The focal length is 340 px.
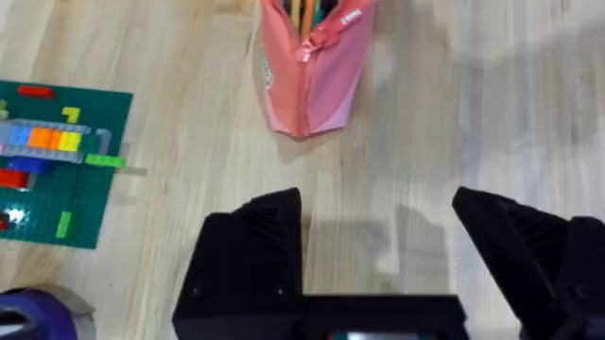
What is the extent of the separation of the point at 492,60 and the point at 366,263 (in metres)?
0.251

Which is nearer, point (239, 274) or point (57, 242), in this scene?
point (239, 274)

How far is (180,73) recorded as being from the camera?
0.369 meters

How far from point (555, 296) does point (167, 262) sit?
298 mm

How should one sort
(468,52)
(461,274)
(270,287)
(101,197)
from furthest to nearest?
(468,52)
(101,197)
(461,274)
(270,287)

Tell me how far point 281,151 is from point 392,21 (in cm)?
19.1

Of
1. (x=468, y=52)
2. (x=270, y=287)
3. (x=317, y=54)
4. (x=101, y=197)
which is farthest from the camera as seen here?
(x=468, y=52)

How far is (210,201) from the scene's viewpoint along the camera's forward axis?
1.107 feet

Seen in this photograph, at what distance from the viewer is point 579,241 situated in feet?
0.469

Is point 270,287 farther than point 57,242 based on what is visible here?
No

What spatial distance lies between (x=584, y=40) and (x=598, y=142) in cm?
11.4

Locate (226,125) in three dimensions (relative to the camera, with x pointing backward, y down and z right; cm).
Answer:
(-35.4, -5.0, -7.6)

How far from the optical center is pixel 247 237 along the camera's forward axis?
140mm

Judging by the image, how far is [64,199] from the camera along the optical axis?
1.106 ft

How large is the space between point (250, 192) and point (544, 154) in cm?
29.3

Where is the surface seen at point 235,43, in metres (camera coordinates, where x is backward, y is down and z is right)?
(-0.375, -0.141, -0.070)

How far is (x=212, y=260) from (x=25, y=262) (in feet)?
1.012

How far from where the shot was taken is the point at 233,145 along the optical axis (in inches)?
13.76

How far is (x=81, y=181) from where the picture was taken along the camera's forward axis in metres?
0.341

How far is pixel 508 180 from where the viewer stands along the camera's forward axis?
0.336m

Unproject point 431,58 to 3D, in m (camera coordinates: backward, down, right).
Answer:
(-0.366, -0.123, 0.140)

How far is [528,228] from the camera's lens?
0.531ft

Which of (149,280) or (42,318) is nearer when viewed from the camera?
(42,318)
